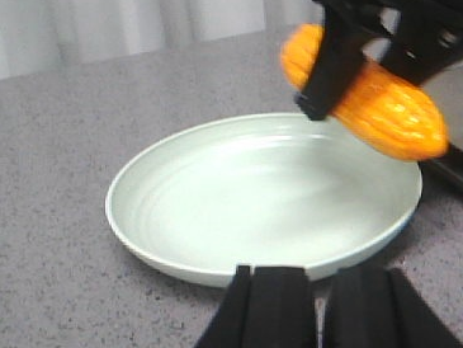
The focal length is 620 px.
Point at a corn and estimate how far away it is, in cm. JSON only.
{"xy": [388, 112], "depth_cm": 32.9}
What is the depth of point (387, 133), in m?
0.33
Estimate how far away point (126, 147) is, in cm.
50.9
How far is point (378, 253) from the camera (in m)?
0.37
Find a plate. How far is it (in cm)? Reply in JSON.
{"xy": [269, 188], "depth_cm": 43.1}
